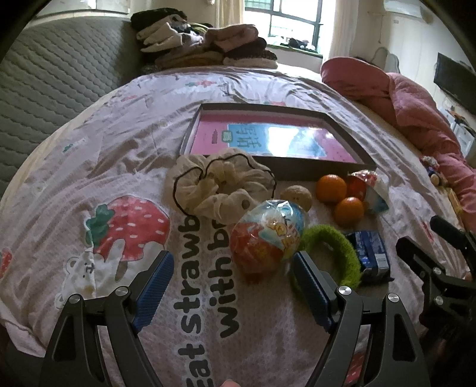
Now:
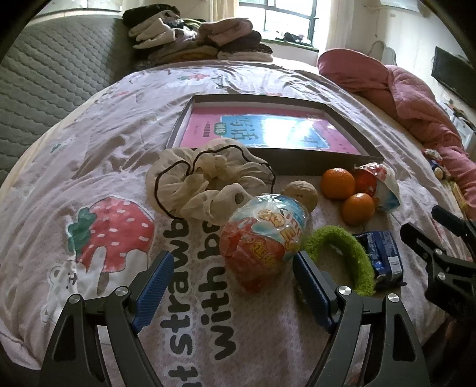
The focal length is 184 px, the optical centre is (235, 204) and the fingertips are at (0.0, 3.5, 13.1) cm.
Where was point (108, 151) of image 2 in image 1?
[122, 154]
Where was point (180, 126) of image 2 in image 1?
[191, 133]
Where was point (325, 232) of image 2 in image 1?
[317, 229]
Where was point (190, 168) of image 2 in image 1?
[203, 173]
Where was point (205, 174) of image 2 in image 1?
[215, 178]
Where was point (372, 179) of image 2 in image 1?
[362, 185]
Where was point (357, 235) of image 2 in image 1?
[346, 234]
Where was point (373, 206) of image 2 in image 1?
[362, 208]
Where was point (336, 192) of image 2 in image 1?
[329, 196]
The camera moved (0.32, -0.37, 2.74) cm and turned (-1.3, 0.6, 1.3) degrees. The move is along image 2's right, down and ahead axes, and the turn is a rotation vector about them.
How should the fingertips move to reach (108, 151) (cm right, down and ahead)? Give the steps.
Same point in image 1: (122, 154)
Lens distortion: too large to triangulate
Depth ≈ 23.9 cm
Right of the camera ≈ -20.7 cm
Down from the camera ≈ -8.5 cm
From the fingertips = (right, down, depth) - fingertips = (-20.7, -8.5, 23.9) - (0.0, 3.5, 13.1) = (-20.7, -12.0, 10.8) cm
If I closed now, would that point be between the fingertips? no
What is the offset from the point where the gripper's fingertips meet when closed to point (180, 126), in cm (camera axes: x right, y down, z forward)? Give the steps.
Same point in image 1: (191, 133)
Lens distortion: too large to triangulate
Depth ≈ 25.2 cm
Right of the camera ≈ -8.2 cm
Down from the camera ≈ -11.8 cm
From the fingertips = (right, down, depth) - fingertips = (-8.2, -11.8, 25.2) - (0.0, 3.5, 13.1) = (-8.2, -15.3, 12.1) cm
If I closed now, would that point be between the fingertips? no
